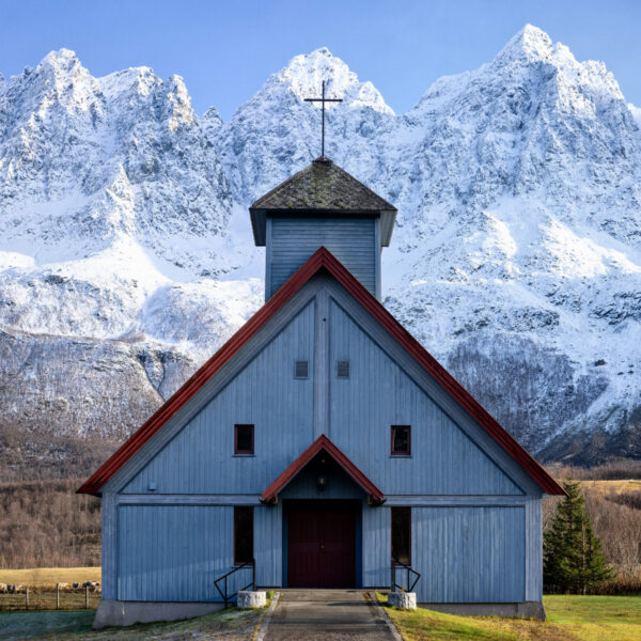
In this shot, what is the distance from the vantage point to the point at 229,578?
26.8m

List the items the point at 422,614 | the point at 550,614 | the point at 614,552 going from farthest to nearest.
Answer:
the point at 614,552, the point at 550,614, the point at 422,614

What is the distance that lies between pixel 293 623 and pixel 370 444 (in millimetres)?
6466

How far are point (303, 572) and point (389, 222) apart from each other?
11670mm

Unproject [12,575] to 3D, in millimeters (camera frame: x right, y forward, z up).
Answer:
(-23890, 76688, -19749)

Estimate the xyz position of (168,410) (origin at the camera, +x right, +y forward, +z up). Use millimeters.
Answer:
(-4116, 26750, -2441)

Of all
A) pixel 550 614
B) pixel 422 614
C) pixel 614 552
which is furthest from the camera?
pixel 614 552

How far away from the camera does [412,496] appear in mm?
27219

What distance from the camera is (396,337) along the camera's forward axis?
89.3 feet

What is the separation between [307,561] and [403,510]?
118 inches

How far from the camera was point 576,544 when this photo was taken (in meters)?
46.8

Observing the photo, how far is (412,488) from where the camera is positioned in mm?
27266

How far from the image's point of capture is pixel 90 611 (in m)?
33.2

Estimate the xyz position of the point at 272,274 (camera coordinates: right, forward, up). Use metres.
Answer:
(-1.45, 30.27, 1.42)

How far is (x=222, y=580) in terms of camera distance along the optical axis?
2686 cm

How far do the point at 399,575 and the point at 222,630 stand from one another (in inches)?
261

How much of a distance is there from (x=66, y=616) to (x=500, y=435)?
591 inches

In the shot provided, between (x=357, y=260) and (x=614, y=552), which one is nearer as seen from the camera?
(x=357, y=260)

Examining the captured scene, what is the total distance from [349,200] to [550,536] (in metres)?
24.3

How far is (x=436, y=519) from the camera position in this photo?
89.1 feet

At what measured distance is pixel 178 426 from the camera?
27.2m

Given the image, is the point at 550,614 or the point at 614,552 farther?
the point at 614,552

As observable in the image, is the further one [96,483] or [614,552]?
[614,552]
